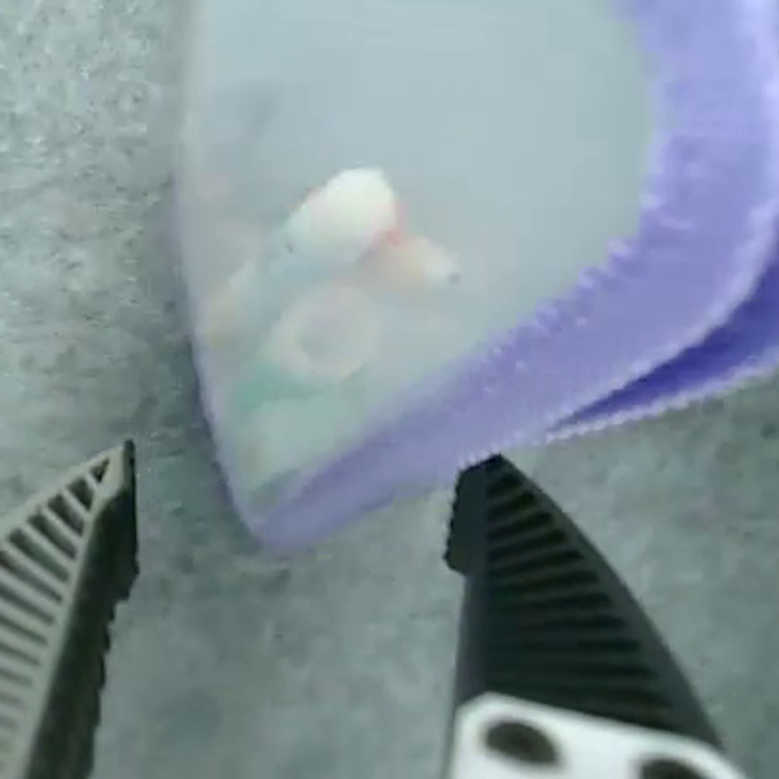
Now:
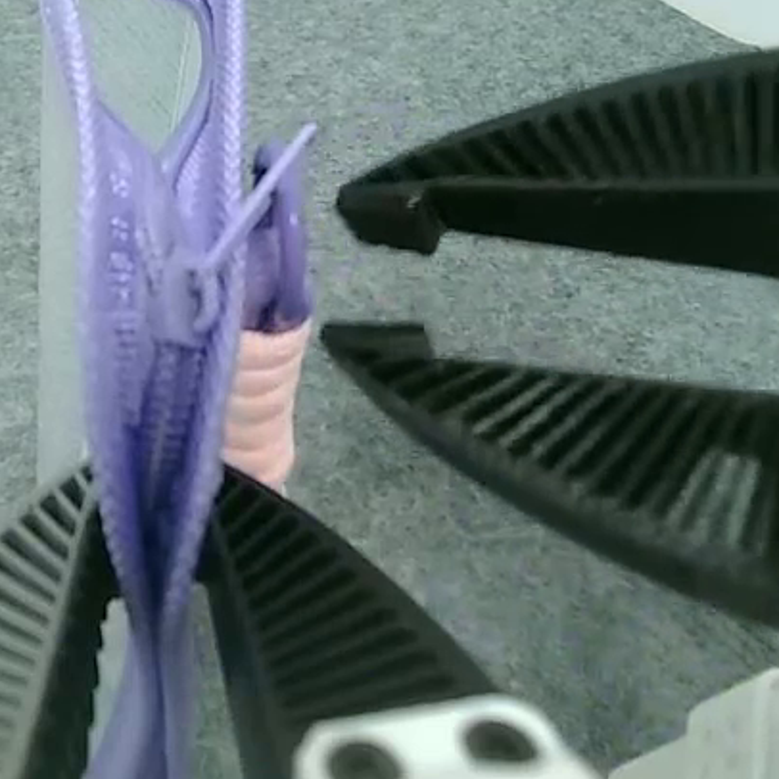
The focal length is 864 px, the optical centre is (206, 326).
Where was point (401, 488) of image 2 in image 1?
[658, 455]
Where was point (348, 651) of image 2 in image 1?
on the gripper
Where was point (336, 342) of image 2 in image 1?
moved
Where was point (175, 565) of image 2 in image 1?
moved
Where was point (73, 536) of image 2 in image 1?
on the gripper
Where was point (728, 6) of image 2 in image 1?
out of view
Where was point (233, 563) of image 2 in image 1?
on the gripper
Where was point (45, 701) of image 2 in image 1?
on the gripper
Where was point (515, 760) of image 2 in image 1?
on the gripper
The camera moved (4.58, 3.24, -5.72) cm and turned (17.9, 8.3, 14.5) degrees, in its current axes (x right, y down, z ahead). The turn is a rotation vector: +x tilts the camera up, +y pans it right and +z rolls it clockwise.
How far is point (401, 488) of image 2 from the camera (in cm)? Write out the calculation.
Same point in image 1: (658, 455)
Lens distortion: small
With the camera's turn undone = (658, 455) rotated by (-17.9, -8.3, -14.5) degrees = (589, 623)
Parallax in x = 589 - 401 = 188 px
Pixels from centre = 589 - 206 = 383 px
Depth = (focal length × move right - pixels from centre × move ahead) / parallax = (864 × 4.58 - 383 × (-5.72)) / 188 = (3957.12 - (-2190.76)) / 188 = 6147.88 / 188 = 32.7 cm
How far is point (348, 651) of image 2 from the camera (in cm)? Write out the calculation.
Same point in image 1: it moves with the camera, so can't triangulate
Estimated depth ≈ 8.6 cm
